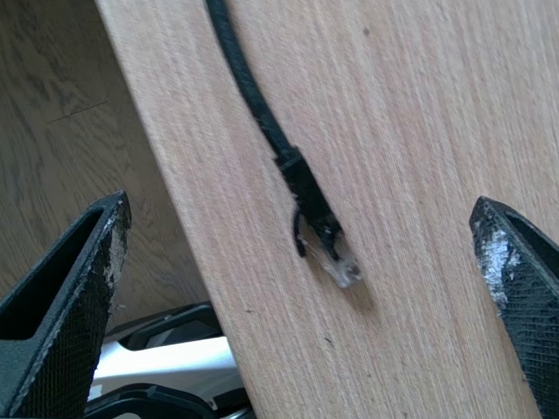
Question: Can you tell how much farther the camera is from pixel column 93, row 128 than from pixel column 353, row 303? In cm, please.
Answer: roughly 63.2 cm

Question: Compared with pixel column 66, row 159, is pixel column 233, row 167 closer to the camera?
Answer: yes

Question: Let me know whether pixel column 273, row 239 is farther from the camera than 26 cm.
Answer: no

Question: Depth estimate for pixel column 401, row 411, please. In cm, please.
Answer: roughly 14.8 cm

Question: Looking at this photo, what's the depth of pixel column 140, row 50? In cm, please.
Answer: roughly 13.0 cm

